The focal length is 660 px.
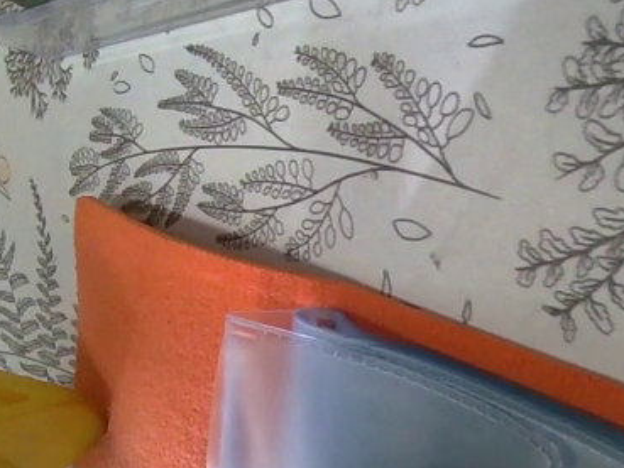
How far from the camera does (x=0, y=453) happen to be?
0.140 m

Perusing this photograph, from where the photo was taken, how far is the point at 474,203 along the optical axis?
88 mm

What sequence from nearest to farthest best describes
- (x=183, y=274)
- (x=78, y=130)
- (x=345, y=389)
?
(x=345, y=389) < (x=183, y=274) < (x=78, y=130)

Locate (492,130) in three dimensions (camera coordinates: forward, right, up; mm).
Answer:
(85, 24, 13)

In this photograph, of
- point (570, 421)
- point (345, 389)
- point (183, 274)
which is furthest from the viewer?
point (183, 274)

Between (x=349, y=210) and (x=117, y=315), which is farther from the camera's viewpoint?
(x=117, y=315)

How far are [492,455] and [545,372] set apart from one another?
0.49 inches

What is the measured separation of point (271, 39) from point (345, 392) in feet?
0.192

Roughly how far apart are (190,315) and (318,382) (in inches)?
1.45

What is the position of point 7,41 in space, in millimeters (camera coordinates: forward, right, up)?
(178, -74, 47)

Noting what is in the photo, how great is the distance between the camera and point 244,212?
0.397 ft

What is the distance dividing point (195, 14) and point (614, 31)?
3.04 inches

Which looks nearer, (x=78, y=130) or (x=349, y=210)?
(x=349, y=210)

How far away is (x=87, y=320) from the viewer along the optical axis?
0.502 ft

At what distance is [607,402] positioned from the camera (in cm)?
7.4

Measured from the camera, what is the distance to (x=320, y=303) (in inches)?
4.12

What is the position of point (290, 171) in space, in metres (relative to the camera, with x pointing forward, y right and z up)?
(0.112, -0.003, 0.010)

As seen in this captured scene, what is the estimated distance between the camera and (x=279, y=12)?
4.37 inches

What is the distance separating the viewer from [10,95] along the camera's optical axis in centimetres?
18.1

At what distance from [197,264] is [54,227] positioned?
0.209 ft

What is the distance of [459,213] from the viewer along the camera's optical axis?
0.089 metres
